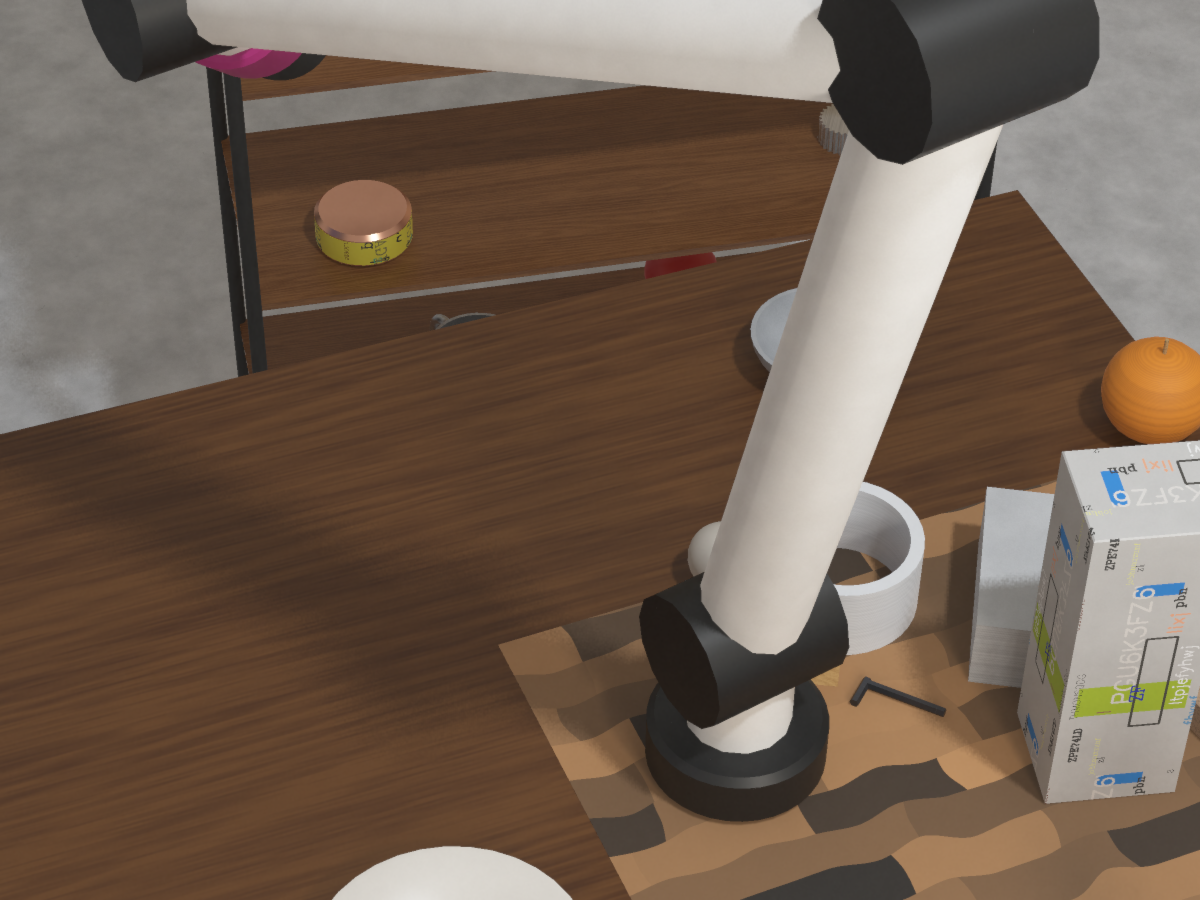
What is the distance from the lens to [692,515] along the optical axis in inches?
65.31

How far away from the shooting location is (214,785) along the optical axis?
1508mm

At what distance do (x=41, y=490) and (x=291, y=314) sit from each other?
3.632 ft

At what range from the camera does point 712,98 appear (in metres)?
2.654

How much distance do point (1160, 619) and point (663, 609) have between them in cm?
24.7

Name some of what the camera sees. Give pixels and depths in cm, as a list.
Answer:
- hex key (894,695): 155.5 cm

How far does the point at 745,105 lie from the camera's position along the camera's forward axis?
2.646 metres

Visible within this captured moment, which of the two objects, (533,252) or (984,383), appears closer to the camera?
(984,383)

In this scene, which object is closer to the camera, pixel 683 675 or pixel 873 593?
pixel 683 675

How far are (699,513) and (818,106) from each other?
105.9cm

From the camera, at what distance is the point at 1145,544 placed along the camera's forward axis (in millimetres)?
1374

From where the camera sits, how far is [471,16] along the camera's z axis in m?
1.201

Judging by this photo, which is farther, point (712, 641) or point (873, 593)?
point (873, 593)

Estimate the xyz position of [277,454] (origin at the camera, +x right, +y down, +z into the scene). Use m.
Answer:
(-0.192, 0.003, 1.692)

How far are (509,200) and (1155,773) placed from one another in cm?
117.5

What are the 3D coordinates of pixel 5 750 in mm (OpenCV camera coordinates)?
(-318, 161, 1524)

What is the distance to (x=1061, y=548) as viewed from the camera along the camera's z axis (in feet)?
4.690

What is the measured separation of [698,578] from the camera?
56.85 inches
